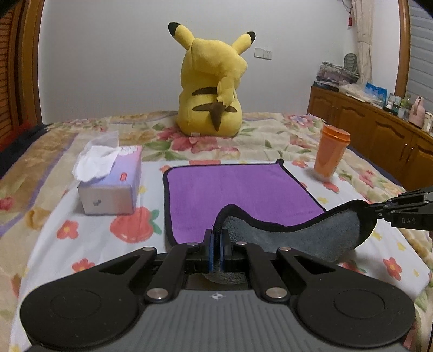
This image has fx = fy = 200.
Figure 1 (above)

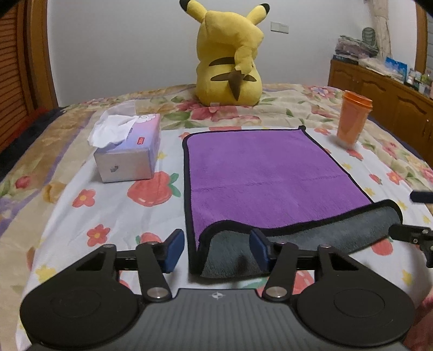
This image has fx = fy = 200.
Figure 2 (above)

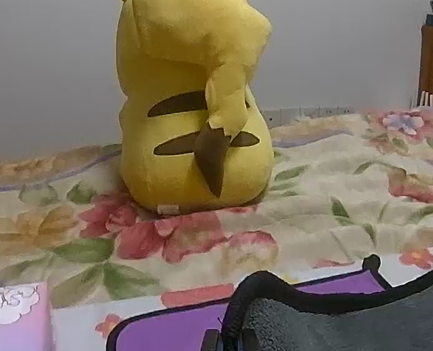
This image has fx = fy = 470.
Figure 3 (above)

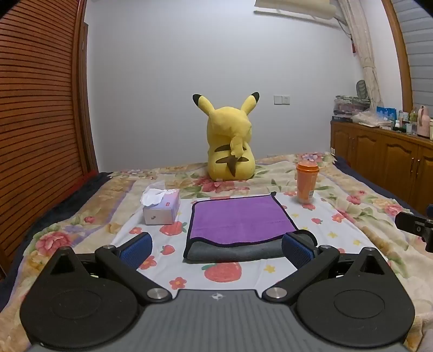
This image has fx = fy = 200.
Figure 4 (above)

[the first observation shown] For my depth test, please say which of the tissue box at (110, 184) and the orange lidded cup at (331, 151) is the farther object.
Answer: orange lidded cup
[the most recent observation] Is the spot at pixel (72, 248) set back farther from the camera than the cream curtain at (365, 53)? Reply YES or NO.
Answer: NO.
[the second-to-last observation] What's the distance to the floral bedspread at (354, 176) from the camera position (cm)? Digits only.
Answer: 79
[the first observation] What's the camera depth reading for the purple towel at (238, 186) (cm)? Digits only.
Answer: 40
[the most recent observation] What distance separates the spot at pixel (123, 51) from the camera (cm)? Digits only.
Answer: 151
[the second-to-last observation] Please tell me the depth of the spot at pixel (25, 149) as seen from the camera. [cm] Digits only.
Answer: 157
